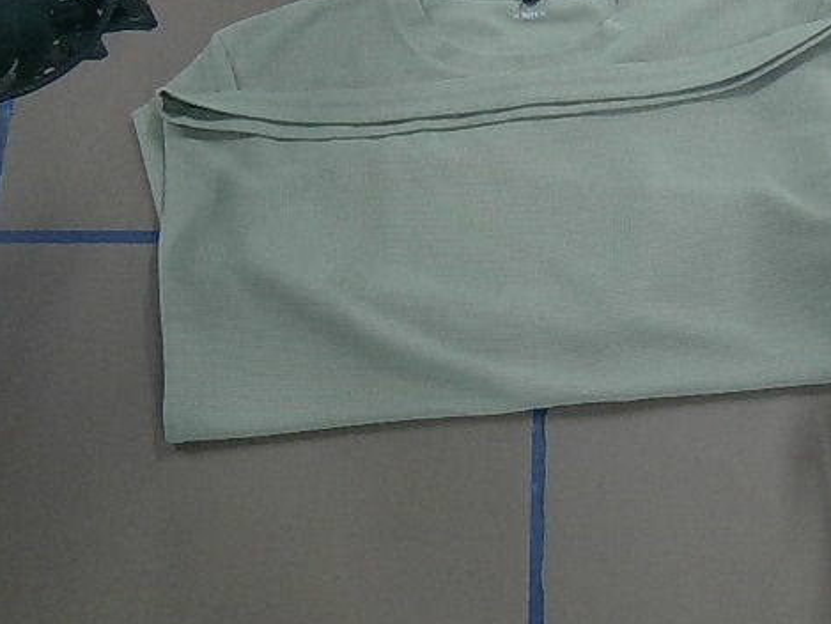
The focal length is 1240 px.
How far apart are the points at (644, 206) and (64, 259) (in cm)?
41.8
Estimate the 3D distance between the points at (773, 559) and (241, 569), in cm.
34.9
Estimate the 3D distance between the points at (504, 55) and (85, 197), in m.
0.33
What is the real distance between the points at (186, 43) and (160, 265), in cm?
20.2
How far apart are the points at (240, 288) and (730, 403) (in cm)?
34.6
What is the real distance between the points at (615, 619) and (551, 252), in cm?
26.3
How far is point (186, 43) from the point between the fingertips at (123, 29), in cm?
12.9
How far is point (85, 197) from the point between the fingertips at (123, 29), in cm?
13.6
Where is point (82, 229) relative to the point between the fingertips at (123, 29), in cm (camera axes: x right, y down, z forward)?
-5.4, 12.5, 6.8
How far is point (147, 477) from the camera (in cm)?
83.0
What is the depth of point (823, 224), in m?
0.88
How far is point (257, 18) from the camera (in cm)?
95.9
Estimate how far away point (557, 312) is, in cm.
86.2
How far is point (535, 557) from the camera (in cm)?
81.7
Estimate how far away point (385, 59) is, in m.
0.95
